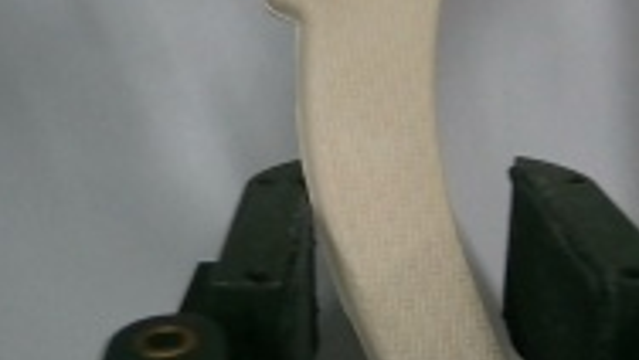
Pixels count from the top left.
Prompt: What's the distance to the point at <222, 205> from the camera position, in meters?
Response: Around 0.122 m.

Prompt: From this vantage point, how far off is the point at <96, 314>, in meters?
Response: Its depth is about 0.113 m.

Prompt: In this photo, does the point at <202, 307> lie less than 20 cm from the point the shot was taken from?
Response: yes

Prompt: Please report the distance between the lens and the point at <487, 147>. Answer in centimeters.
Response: 12.8 cm from the camera.

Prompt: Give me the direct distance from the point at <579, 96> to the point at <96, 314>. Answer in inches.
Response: ~3.6 in

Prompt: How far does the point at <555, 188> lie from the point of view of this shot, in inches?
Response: Somewhere near 3.3 in.

